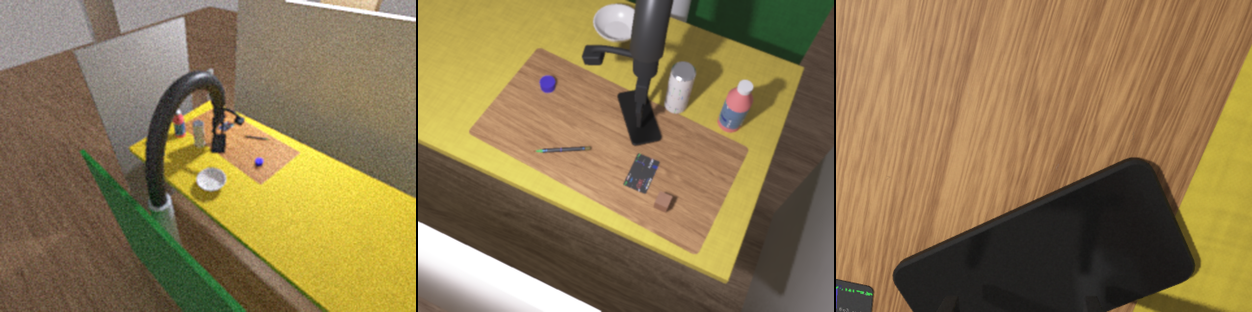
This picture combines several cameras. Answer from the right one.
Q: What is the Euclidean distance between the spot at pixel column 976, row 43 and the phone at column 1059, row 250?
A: About 10.7 cm, straight-line.
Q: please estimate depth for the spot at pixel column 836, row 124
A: I'd estimate 17.4 cm.
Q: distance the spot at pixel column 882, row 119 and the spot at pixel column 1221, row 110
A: I get 16.0 cm.
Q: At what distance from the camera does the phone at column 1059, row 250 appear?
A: I'd say 17.7 cm.
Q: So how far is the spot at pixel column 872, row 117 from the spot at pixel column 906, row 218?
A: It's about 5.5 cm.
